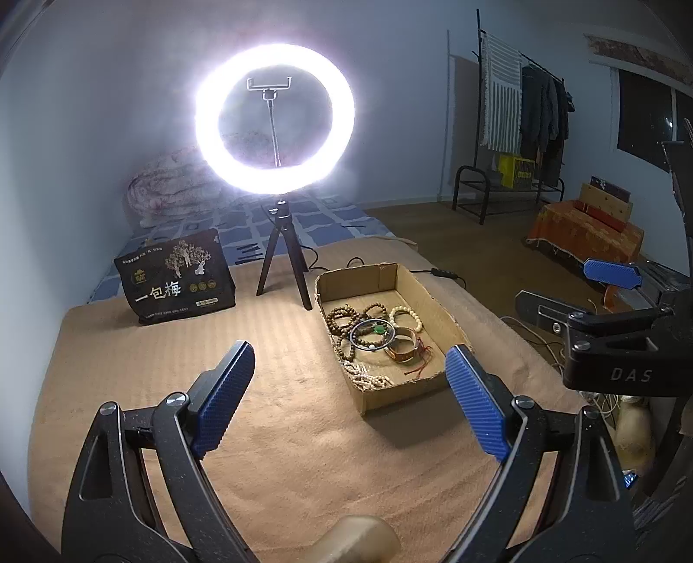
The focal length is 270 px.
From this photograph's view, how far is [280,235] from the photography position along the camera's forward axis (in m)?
0.82

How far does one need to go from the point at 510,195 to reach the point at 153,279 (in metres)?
2.84

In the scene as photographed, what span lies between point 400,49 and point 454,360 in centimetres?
214.3

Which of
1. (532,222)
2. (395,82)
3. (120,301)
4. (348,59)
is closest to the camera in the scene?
(120,301)

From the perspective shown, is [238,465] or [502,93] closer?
[238,465]

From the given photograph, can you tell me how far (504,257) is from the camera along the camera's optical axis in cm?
134.2

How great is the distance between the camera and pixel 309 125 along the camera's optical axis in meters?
0.39

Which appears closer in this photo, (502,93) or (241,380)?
(241,380)

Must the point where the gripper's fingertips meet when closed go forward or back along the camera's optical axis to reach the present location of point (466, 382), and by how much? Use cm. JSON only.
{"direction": "back", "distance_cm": 3.8}

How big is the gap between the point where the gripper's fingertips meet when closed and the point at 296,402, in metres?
0.25

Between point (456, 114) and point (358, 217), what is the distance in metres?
1.68

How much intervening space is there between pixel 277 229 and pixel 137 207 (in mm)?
916

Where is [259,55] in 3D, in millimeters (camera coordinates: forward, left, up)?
(287, 132, 329)

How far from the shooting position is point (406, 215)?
6.243 feet

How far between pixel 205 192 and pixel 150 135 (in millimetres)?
664

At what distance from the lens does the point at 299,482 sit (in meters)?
0.23

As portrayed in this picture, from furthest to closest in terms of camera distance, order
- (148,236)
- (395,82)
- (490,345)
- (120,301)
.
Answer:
(395,82) → (148,236) → (120,301) → (490,345)

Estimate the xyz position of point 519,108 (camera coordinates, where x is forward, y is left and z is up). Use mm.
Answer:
(1501, -1377, 1319)

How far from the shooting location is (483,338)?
0.42 metres

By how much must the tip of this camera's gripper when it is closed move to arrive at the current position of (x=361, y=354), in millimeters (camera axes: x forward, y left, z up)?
(267, -21, -90)

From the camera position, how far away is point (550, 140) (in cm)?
156.1

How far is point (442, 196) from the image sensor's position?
2.19 meters

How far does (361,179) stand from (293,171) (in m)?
1.56

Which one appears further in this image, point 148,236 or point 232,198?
point 232,198

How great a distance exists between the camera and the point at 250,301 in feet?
1.71

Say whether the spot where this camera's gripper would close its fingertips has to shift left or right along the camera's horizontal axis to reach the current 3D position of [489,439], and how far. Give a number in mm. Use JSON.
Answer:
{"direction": "right", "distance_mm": 48}

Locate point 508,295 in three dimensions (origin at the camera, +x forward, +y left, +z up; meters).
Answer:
(1.053, -0.734, -0.100)
